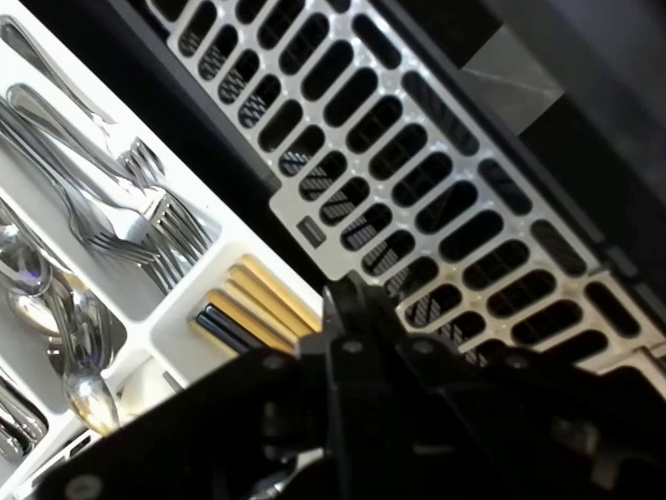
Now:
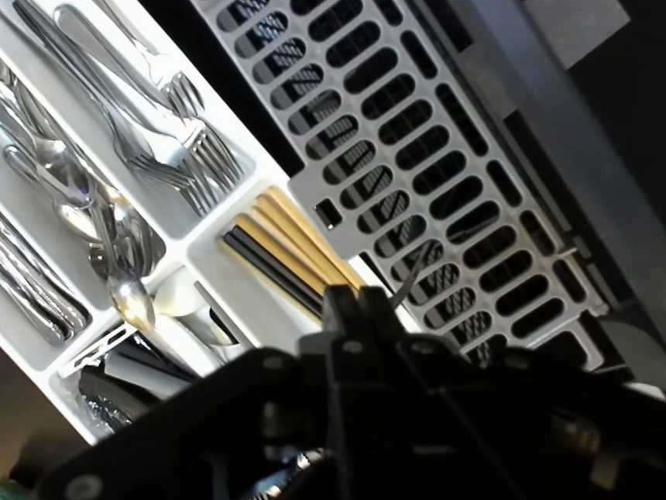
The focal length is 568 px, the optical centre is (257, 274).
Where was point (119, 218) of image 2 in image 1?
[77, 303]
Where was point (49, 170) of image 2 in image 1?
[0, 256]
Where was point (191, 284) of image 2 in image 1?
[160, 376]
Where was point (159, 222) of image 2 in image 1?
[118, 304]
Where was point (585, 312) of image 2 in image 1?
[643, 349]
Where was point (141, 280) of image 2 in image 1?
[101, 374]
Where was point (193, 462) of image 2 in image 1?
on the gripper
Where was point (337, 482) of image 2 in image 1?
on the gripper
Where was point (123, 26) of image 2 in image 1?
[79, 100]
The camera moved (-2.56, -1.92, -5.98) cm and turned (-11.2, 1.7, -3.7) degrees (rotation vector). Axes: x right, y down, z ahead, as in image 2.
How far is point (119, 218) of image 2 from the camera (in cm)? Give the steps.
Same point in image 1: (77, 303)
Lens distortion: small
Corrected for the turn = (77, 303) rotated by (11.2, -1.7, 3.7) degrees = (58, 179)
Parallax in x = 58 - 119 = -61 px
Pixels from centre = 58 - 257 = -199 px
Depth = (focal length × move right - pixels from centre × move ahead) / parallax = (568 × (-2.56) - (-199) × (-5.98)) / (-61) = (-1454.08 - 1190.02) / (-61) = -2644.1 / (-61) = 43.3 cm
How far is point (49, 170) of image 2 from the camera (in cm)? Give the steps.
Same point in image 1: (0, 256)
Lens distortion: small
Corrected for the turn = (0, 256) rotated by (11.2, -1.7, 3.7) degrees = (-23, 124)
Parallax in x = -23 - 49 = -72 px
Pixels from centre = -23 - 257 = -280 px
Depth = (focal length × move right - pixels from centre × move ahead) / parallax = (568 × (-2.56) - (-280) × (-5.98)) / (-72) = (-1454.08 - 1674.4) / (-72) = -3128.48 / (-72) = 43.5 cm
